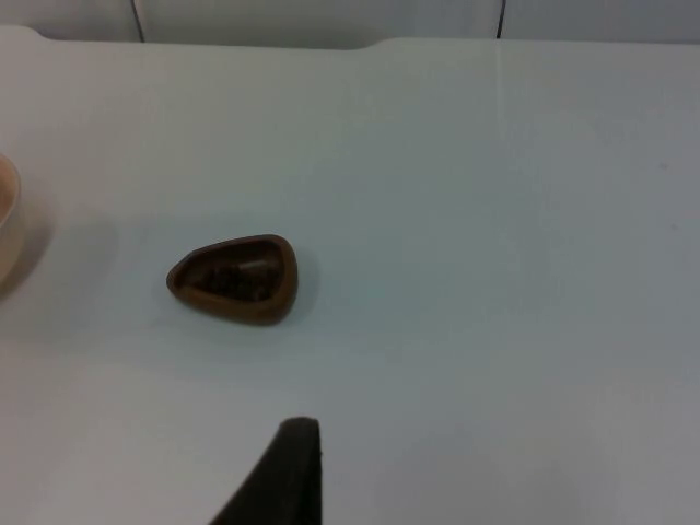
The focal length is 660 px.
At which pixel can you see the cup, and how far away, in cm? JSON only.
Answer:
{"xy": [234, 278], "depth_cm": 49.8}

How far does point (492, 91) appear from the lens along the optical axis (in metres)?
0.659

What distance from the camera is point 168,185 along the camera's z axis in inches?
23.05

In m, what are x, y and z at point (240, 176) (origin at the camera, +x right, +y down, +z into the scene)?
(-0.096, -0.093, 0.590)

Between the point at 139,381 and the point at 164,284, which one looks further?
the point at 164,284

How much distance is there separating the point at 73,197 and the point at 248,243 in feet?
0.598

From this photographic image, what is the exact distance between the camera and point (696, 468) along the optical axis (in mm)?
399

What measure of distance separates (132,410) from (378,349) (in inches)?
6.65

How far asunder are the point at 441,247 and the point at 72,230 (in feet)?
0.989

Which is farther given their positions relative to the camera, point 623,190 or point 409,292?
point 623,190

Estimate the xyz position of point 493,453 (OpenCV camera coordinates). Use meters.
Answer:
(0.089, 0.106, 0.411)

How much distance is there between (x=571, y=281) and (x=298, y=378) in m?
0.215

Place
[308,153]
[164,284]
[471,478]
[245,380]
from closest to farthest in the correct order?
[471,478], [245,380], [164,284], [308,153]

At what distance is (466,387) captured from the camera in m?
0.442

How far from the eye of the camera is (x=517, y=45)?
2.335ft

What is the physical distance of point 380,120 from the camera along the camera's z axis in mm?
635

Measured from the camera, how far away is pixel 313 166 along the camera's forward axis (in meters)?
0.595

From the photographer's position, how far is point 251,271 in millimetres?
502
